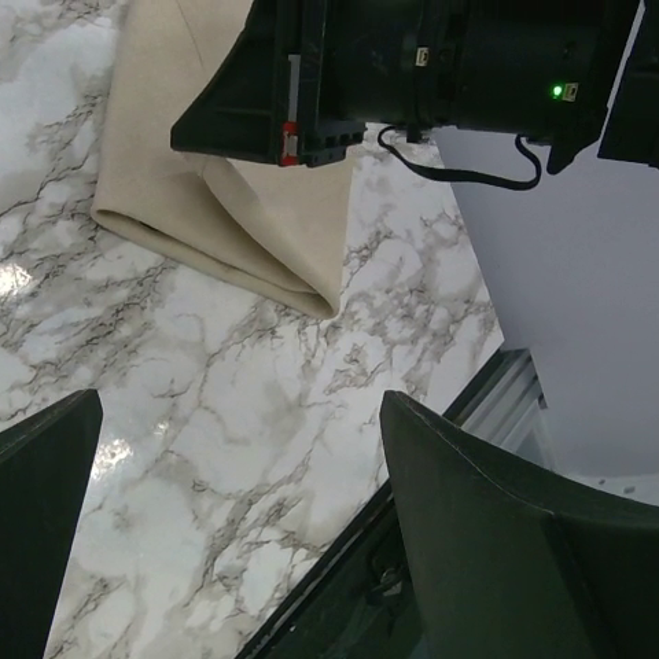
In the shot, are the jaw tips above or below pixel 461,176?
below
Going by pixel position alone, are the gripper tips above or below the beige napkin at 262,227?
below
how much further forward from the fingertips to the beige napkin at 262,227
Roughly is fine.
24 centimeters
